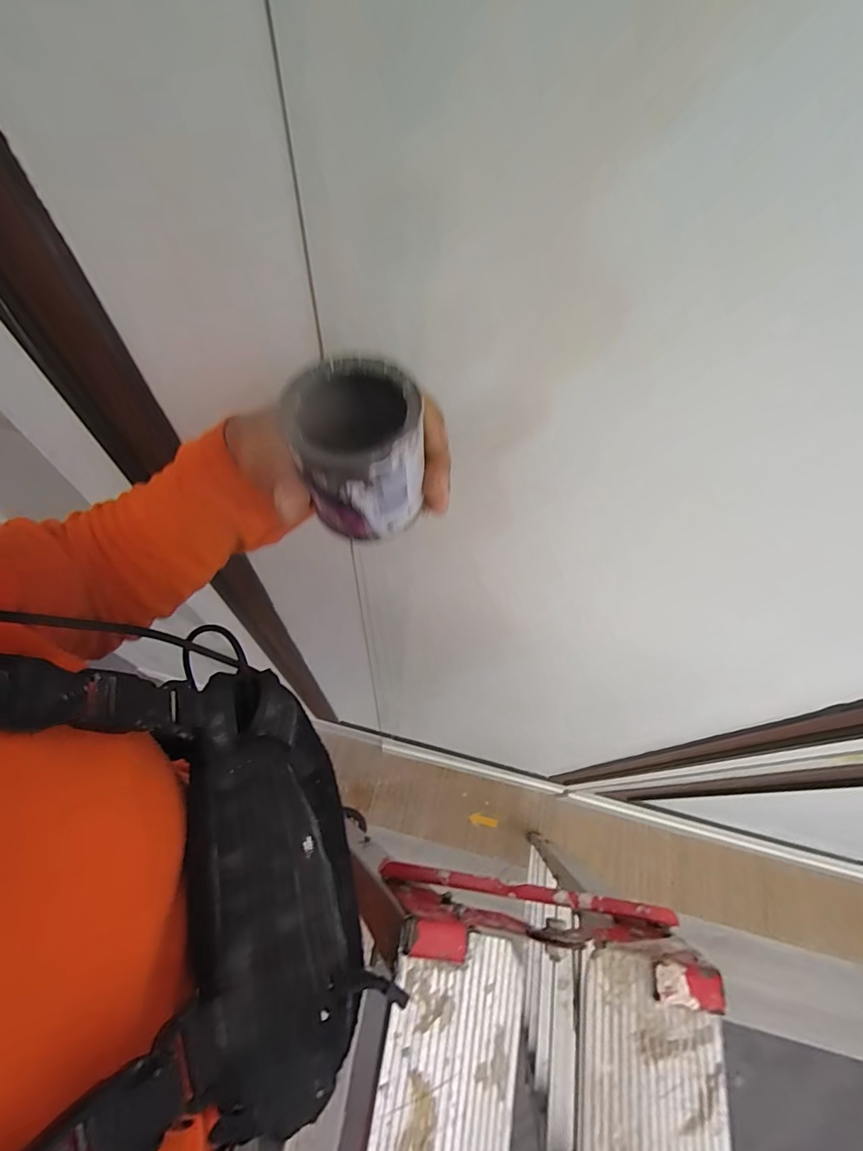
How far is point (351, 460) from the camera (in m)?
0.20
